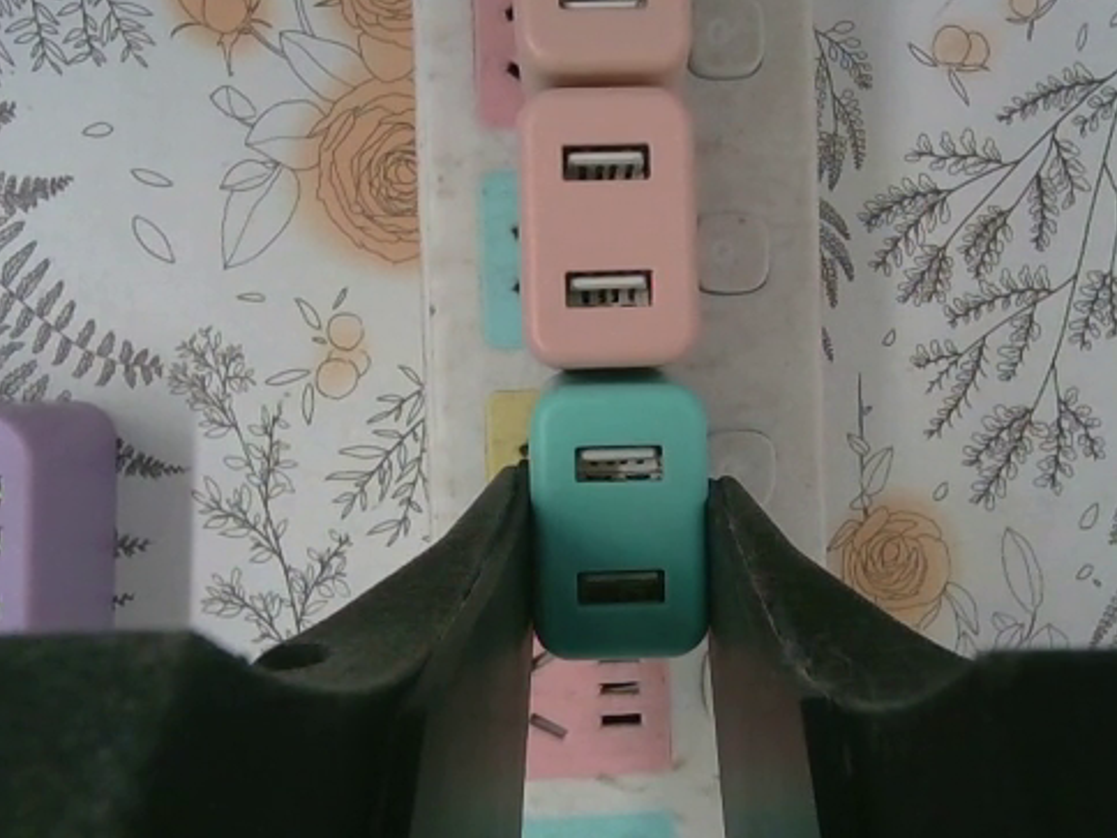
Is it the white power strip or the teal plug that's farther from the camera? the white power strip
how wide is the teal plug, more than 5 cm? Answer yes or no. no
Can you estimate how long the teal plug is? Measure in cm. approximately 4.1 cm
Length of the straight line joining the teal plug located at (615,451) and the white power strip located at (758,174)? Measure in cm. approximately 7.4 cm
